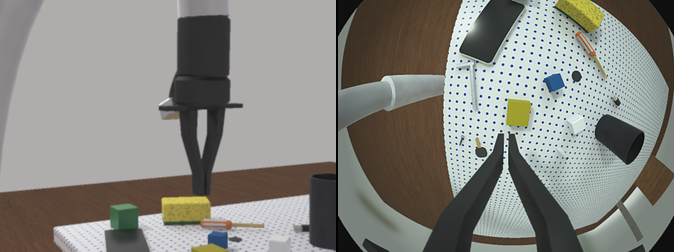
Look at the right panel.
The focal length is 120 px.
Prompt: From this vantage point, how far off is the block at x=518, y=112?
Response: 7.5 in

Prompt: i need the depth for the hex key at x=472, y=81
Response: 7.4 in

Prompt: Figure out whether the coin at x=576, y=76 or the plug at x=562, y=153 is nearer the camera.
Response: the coin

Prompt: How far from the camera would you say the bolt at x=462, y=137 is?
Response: 8.9 in

